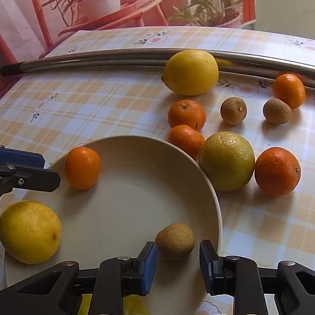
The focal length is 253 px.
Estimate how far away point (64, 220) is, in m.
0.227
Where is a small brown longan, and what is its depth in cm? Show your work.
Location: (175, 241)
Opposite edges: (163, 228), (188, 255)
Span in the image = sqrt((188 - 163)^2 + (255 - 228)^2) = 37 px
True span ≈ 2.4 cm
Depth = focal length * true span / span in the image = 253 * 2.4 / 37 = 16.4 cm
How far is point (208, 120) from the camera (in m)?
0.263
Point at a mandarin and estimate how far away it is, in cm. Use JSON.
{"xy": [82, 168], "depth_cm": 21.8}
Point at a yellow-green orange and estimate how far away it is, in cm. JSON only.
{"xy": [226, 161], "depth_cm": 18.5}
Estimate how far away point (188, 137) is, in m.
0.215
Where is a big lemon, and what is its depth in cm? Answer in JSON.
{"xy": [191, 72], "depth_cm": 25.3}
